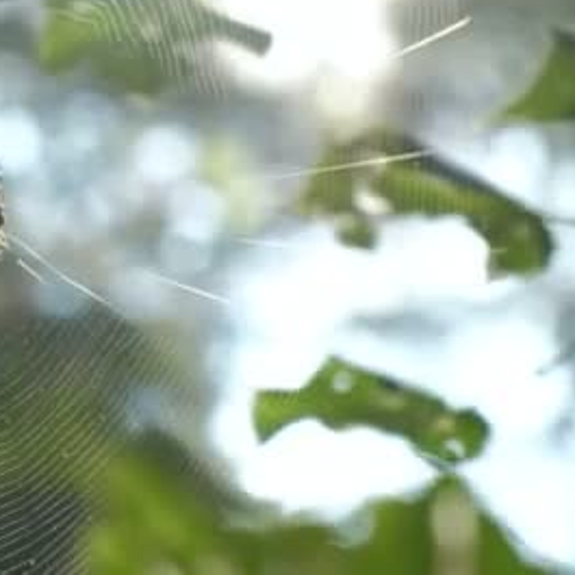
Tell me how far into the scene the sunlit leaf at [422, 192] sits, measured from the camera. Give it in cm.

46.7 cm

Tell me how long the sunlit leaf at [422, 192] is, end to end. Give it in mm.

50 mm

